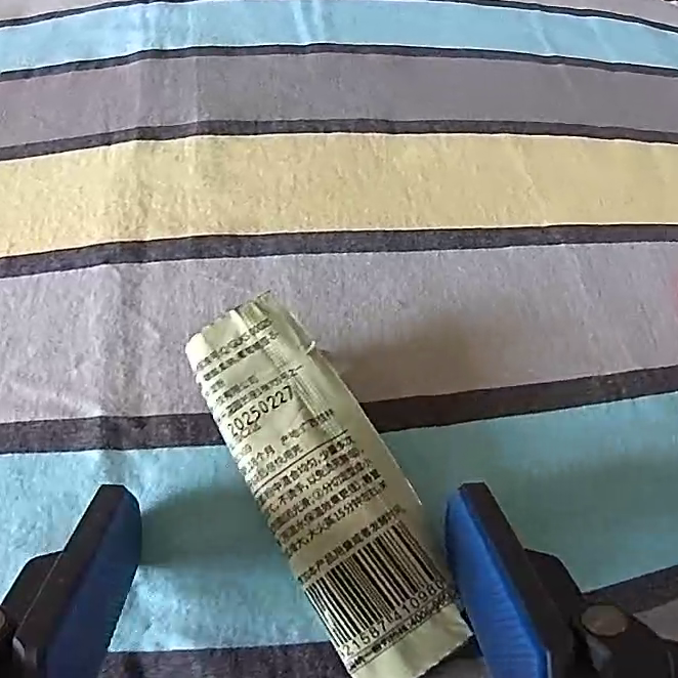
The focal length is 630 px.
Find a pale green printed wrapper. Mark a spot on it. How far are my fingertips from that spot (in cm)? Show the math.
Where the fingertips would meet: pixel (295, 497), depth ≈ 13.1 cm
Pale green printed wrapper: pixel (330, 488), depth ≈ 11.4 cm
Ahead = object depth - fingertip depth = 11.4 - 13.1 = -1.7 cm
Right of the fingertips ≈ 0.7 cm
Down from the fingertips ≈ -0.6 cm
Straight-line distance = √(ahead² + right² + down²) = √((-1.7)² + 0.7² + (-0.6)²) = 1.9 cm
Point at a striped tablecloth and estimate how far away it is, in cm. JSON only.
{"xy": [99, 189], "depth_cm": 17.5}
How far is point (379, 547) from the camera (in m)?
0.11
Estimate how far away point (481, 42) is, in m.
0.23
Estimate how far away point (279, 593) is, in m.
0.12
